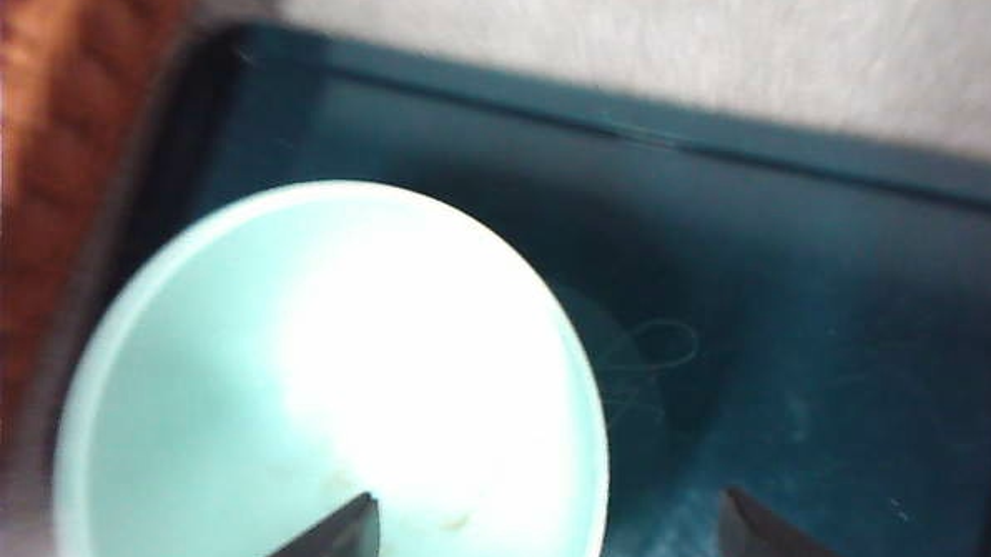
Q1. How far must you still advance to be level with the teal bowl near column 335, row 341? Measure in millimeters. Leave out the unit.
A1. 92

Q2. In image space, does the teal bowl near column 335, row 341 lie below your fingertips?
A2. no

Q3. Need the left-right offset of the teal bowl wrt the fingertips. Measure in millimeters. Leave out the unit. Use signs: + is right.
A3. -60

